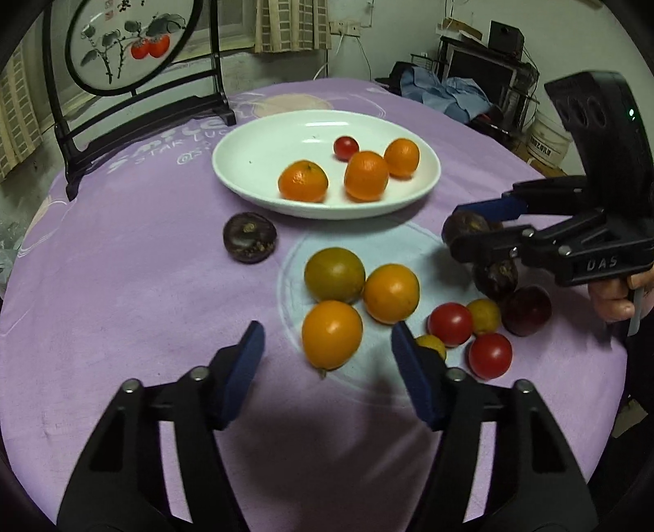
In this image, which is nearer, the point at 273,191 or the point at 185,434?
the point at 185,434

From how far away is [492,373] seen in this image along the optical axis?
0.116 m

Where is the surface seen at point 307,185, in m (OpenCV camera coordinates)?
(-0.016, -0.061, 0.201)

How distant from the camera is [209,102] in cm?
38.2

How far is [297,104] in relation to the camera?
0.421 metres

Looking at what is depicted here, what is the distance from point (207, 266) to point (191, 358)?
0.076 metres

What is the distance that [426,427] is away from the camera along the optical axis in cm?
11.3

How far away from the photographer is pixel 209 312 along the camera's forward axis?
0.515 feet

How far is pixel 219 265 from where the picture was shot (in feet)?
0.601

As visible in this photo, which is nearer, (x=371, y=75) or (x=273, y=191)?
(x=273, y=191)

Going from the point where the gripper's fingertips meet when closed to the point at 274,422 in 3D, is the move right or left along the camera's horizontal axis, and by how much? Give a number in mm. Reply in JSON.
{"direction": "left", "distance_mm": 29}

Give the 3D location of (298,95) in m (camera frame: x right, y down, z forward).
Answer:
(-0.060, -0.345, 0.448)

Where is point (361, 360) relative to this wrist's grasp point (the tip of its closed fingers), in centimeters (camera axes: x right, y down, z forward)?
(2.1, 2.6, 1.1)

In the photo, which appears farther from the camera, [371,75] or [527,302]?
[371,75]

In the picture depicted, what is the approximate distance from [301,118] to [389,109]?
21.6 cm

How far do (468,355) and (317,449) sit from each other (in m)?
0.112

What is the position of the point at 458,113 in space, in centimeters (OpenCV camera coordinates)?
(55.5, -61.5, 82.6)

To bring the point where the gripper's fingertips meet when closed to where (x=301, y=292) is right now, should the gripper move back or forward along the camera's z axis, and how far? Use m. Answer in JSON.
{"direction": "forward", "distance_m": 0.042}

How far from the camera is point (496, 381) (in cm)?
12.7

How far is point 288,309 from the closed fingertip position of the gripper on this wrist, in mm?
42

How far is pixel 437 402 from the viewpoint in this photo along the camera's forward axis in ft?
0.211

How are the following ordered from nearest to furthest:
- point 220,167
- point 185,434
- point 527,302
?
point 185,434, point 527,302, point 220,167

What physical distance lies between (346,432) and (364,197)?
0.181 m

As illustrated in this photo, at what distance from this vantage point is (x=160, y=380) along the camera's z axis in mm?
121

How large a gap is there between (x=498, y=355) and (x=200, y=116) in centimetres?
57.7

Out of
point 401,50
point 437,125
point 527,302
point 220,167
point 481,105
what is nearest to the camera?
point 527,302

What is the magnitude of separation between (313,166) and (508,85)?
1.407 meters
